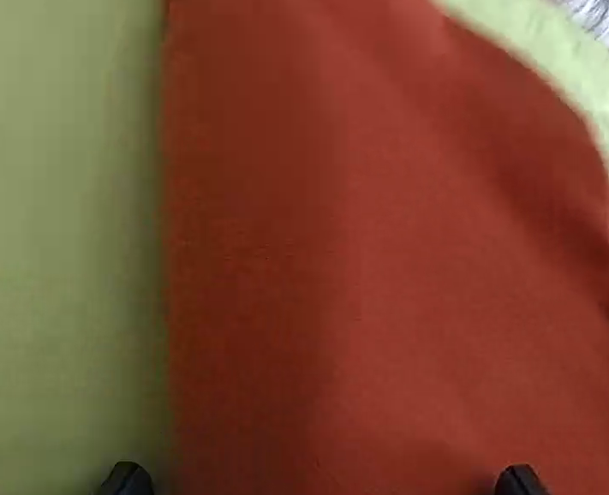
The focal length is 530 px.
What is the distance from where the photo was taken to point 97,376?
0.381 feet

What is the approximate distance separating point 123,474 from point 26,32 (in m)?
0.148

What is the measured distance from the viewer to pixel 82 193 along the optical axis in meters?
0.137

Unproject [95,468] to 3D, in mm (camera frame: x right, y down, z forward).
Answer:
(-48, 48, 106)

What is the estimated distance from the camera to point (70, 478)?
101mm

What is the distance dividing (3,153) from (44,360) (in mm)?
61

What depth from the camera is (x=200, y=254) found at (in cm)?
12.2

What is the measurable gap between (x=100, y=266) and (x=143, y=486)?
0.057m

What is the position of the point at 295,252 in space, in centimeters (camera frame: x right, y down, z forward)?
(-0.2, 0.1, 11.9)

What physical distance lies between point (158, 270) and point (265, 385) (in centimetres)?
5.0

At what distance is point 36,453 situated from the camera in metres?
0.100

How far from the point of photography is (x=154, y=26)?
0.176m

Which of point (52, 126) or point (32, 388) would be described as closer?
point (32, 388)

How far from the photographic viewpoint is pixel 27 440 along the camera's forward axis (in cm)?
10.1

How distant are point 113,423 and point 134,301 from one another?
1.26 inches

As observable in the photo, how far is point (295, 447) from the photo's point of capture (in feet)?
0.327

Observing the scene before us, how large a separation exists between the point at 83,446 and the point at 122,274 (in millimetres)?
45

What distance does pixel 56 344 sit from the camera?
115mm

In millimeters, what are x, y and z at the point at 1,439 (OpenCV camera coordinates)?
(-68, 40, 98)
